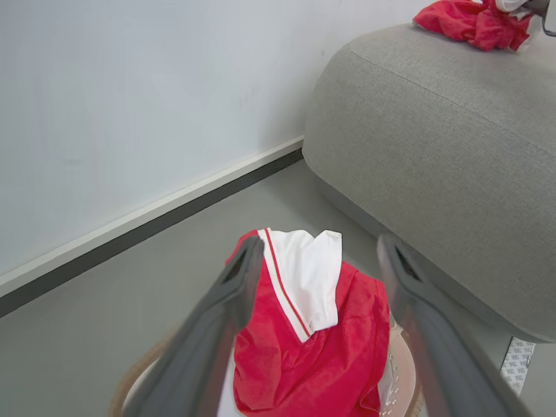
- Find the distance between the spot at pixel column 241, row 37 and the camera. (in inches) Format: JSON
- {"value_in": 18}
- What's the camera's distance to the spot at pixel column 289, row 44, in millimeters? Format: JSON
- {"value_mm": 538}
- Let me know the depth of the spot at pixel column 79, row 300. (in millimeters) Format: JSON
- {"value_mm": 489}
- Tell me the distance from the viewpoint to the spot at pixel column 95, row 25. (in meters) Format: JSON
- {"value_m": 0.35}
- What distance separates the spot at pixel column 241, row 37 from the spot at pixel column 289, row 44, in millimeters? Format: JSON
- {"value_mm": 111}
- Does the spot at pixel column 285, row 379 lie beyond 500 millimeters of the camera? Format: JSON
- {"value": false}
